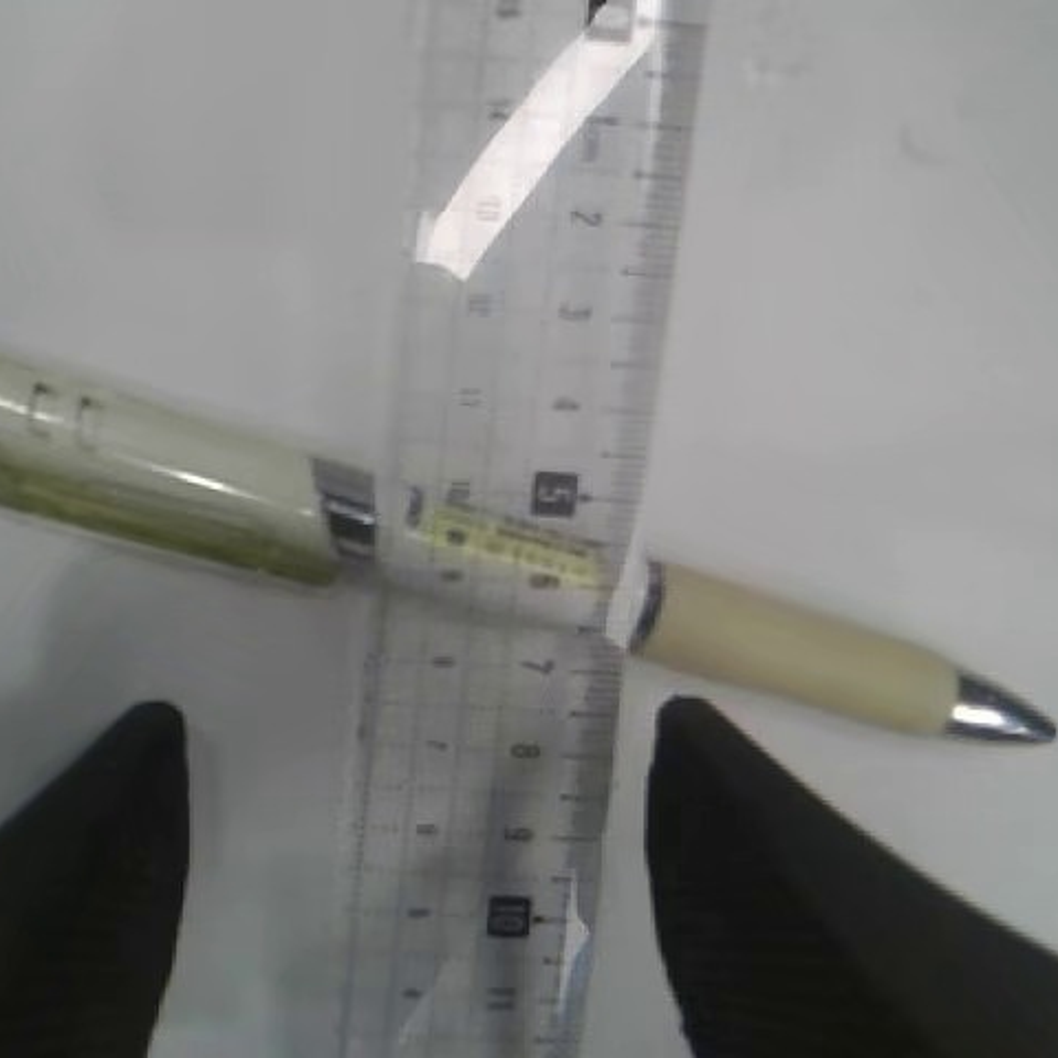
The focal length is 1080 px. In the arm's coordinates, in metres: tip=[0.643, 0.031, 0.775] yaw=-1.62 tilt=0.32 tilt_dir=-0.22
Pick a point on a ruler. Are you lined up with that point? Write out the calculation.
Ruler: at (554, 133)
Where the gripper would land: (418, 759)
Offset right in the image ≈ 0.014 m
Offset up in the image ≈ 0.071 m
Image right, in the arm's axes = (cos(yaw), sin(yaw)) = (cos(-1.62), sin(-1.62)) = (-0.049, -0.999)
Image up, in the arm's axes = (-sin(yaw), cos(yaw)) = (0.999, -0.049)
Move = offset right · image right + offset up · image up = 0.014 · (-0.049, -0.999) + 0.071 · (0.999, -0.049) = (0.070, -0.017) m
Target = tip + move = (0.643, 0.031) + (0.070, -0.017) = (0.713, 0.014) m
Length of the move = √(0.070² + (-0.017)²) = 0.072 m
Lined up (within 0.02 m)? 0.072 ≥ 0.02, so no
